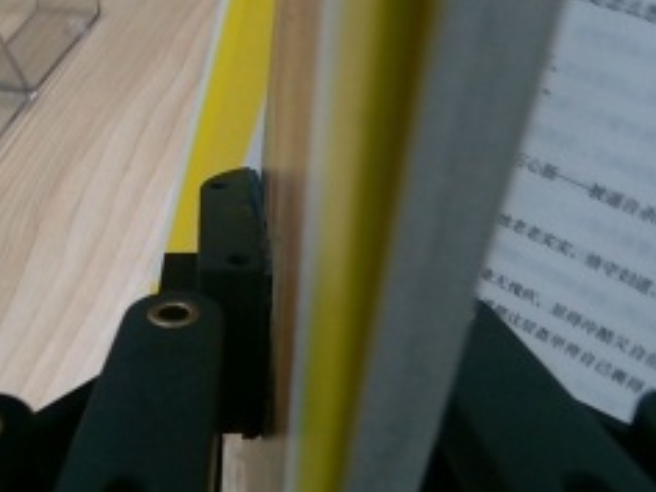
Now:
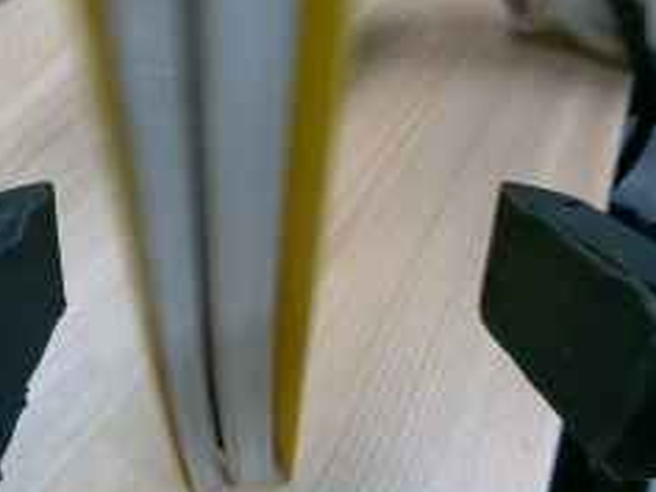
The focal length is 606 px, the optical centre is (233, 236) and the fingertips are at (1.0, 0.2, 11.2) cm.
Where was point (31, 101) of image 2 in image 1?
[12, 334]
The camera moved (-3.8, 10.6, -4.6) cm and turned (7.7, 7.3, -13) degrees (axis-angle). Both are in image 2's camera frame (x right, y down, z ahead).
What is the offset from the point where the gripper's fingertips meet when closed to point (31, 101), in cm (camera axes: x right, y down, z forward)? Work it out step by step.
Match in image 1: (12, 334)
Lens distortion: small
Without the rotation = (12, 334) rotated by (-7.7, -7.3, 13) degrees = (-115, 361)
Disparity in y = 361 - 101 = 260 px
Pixels from centre = 361 - 236 = 125 px
Depth = (focal length * move down - pixels from centre * move ahead) / disparity = (606 * 10.6 - 125 * (-4.6)) / 260 = (6423.6 - (-575)) / 260 = 6998.6 / 260 = 26.9 cm
Right of the camera = (x - centre x) * depth / focal length = (31 - 233) * 26.9 / 606 = -9.0 cm
Down from the camera = (y - centre y) * depth / focal length = (101 - 236) * 26.9 / 606 = -6.0 cm
Offset = (right, down, depth) - fingertips = (-9.0, -6.0, 26.9) - (1.0, 0.2, 11.2) = (-10.0, -6.2, 15.7) cm
Is that point where the fingertips would close? no
